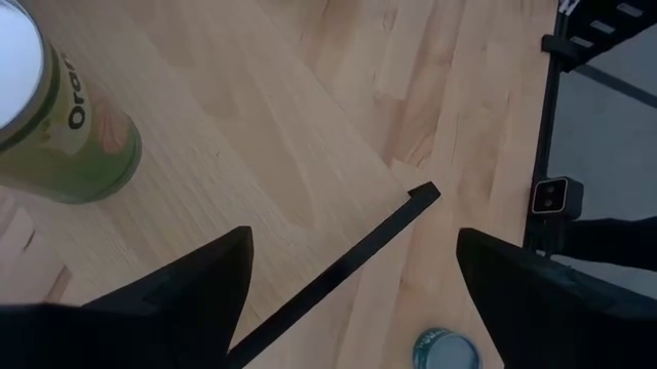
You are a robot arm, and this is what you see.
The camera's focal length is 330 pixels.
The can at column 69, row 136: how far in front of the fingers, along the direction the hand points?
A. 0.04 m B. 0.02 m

A

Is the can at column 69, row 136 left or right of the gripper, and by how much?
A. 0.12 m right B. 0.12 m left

B

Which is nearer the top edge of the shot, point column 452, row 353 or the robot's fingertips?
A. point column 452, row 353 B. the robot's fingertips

B

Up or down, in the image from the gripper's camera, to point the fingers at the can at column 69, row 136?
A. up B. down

A

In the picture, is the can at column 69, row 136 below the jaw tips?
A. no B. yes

A

